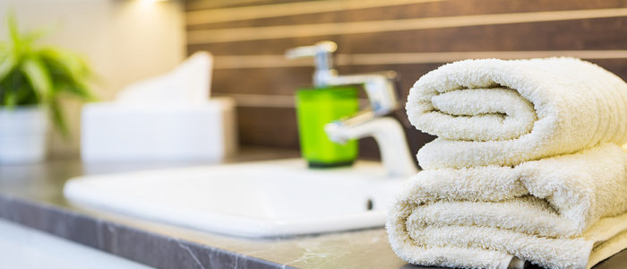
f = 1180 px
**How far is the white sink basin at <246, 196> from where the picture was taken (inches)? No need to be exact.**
The camera is 62 inches from the white sink basin at <246, 196>.

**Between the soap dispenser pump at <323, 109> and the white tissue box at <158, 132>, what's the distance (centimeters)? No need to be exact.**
My estimate is 35 centimeters.

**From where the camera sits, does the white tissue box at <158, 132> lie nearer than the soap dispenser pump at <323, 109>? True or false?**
false

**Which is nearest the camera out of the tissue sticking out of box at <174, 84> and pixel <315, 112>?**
Pixel <315, 112>, by the look of it.

